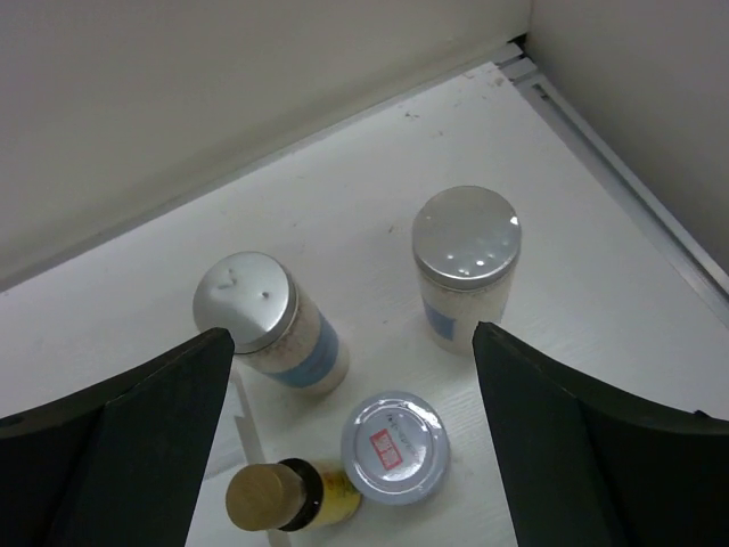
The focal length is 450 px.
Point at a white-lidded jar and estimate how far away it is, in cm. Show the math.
Location: (467, 228)
Edges: (418, 270), (514, 270)
Size in the image = 514 - 418 = 96 px
True size ≈ 5.0 cm
Distance from the camera = focal length · true size / size in the image = 450 · 5.0 / 96 = 23.4 cm
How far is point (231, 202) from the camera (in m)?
0.468
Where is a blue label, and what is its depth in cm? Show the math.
Location: (314, 367)
Edges: (287, 384), (334, 332)
Size in the image = √((334 - 287)² + (384 - 332)²) = 70 px
True size ≈ 4.9 cm
Distance from the camera = focal length · true size / size in the image = 450 · 4.9 / 70 = 31.5 cm
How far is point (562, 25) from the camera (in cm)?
44.6
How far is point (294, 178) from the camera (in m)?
0.467
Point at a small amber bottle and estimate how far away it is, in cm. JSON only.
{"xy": [292, 495], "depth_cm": 20.8}
